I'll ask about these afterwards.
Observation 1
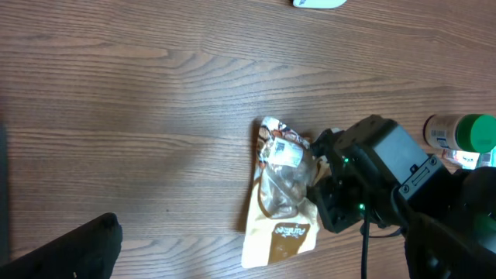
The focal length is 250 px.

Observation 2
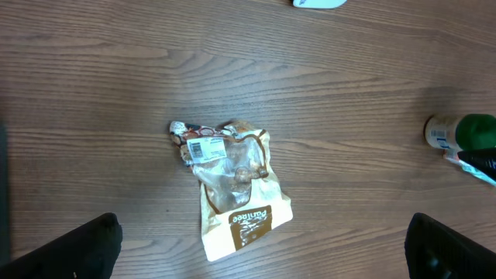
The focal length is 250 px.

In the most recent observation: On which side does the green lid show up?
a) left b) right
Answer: b
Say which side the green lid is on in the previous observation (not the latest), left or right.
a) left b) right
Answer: b
